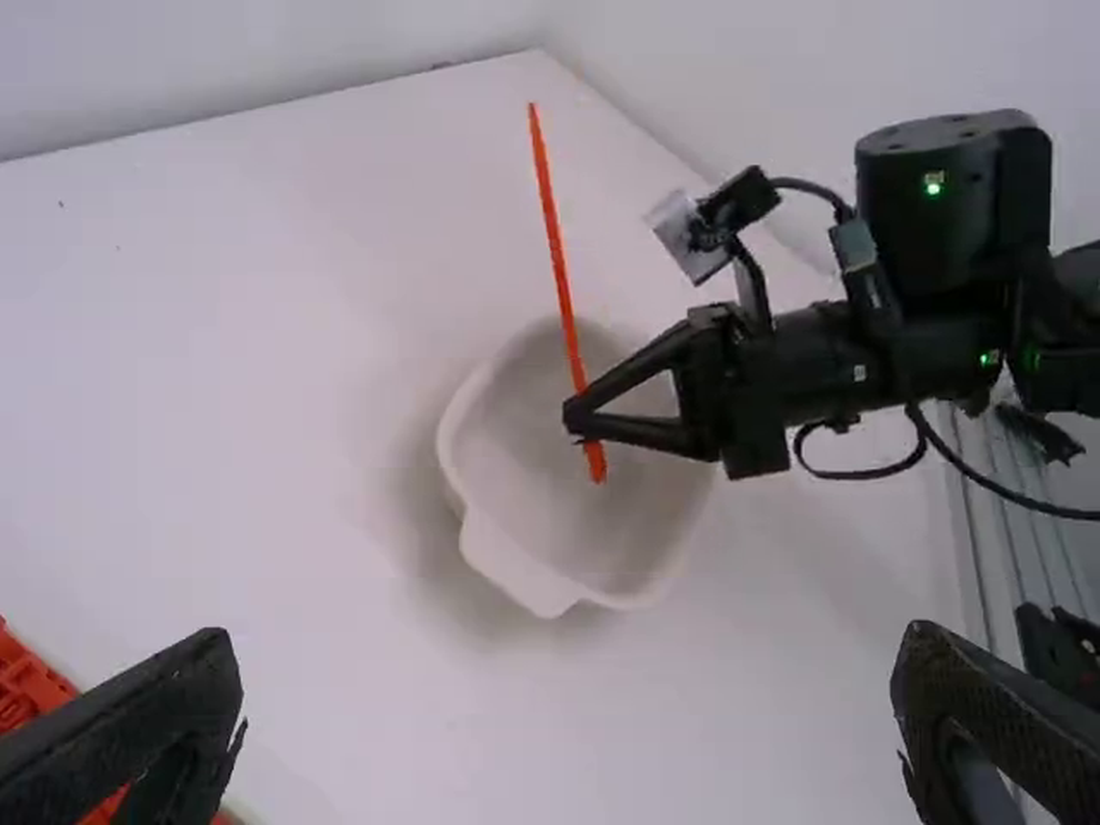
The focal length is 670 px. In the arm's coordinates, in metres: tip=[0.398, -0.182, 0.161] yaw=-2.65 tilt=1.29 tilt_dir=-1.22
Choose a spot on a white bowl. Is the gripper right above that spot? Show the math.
White bowl: pixel (559, 540)
Spot straight below the gripper: below the picture
Gap right in the picture: about 0.093 m
Gap up in the picture: about 0.173 m
Picture right, in the arm's axes = (cos(yaw), sin(yaw)) = (cos(-2.65), sin(-2.65)) = (-0.882, -0.472)
Picture up, in the arm's axes = (-sin(yaw), cos(yaw)) = (0.472, -0.882)
Move = gap right * picture right + gap up * picture up = 0.093 * (-0.882, -0.472) + 0.173 * (0.472, -0.882) = (0.000, -0.196) m
Target = tip + move = (0.398, -0.182) + (0.000, -0.196) = (0.398, -0.378) m
Distance to move = sqrt(0.000^2 + (-0.196)^2) = 0.196 m
Lined up (within 0.02 m)? 0.196 >= 0.02, so no
